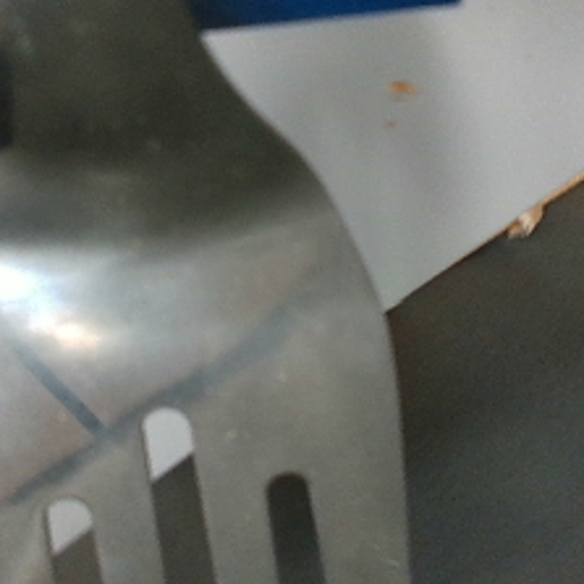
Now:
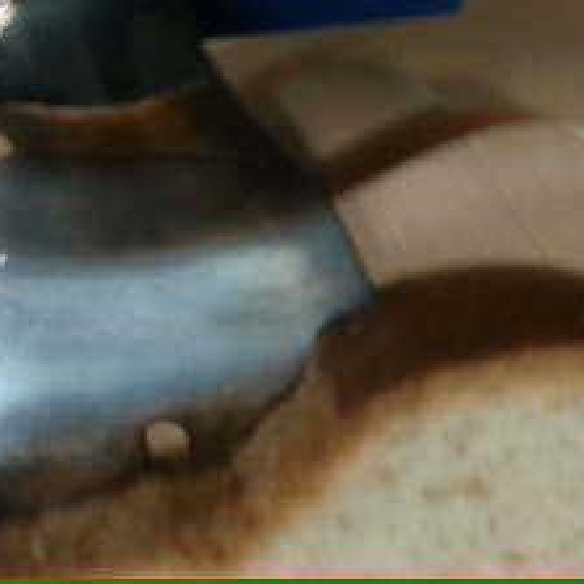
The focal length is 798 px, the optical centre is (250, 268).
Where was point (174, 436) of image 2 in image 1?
out of view
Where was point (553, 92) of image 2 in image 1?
out of view
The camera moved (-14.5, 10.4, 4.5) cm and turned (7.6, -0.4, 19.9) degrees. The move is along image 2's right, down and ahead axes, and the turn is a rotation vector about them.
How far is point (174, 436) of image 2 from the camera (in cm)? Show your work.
Match in image 1: out of view, so can't triangulate
Estimated depth ≈ 7.7 cm
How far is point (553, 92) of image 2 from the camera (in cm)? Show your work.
Match in image 1: out of view, so can't triangulate
Estimated depth ≈ 10.4 cm
